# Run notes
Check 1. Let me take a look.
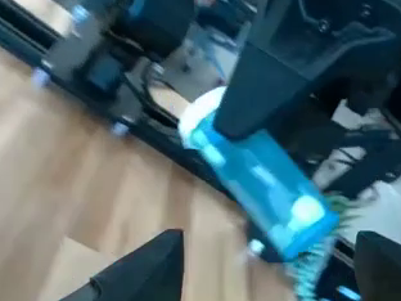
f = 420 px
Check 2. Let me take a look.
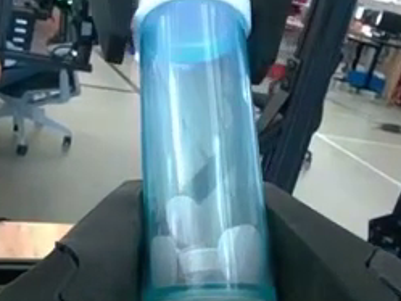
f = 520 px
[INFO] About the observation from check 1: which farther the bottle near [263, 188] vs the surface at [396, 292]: The bottle near [263, 188]
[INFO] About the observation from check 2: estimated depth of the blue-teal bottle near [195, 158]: 9.6 cm
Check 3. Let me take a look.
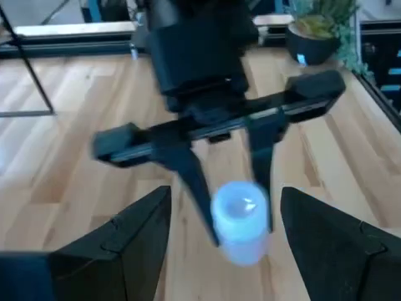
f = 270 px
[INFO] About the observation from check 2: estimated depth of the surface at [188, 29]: 10.6 cm
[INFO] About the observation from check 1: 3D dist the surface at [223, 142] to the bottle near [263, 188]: 2.3 cm
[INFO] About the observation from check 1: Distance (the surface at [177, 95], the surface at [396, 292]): 64.3 cm
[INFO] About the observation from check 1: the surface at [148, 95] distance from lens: 56.5 cm
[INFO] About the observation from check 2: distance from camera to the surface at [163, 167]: 9.7 cm
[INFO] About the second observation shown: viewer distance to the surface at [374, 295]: 6.5 cm
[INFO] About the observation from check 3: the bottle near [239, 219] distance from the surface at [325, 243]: 7.7 cm
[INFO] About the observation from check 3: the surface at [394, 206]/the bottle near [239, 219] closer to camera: The bottle near [239, 219]
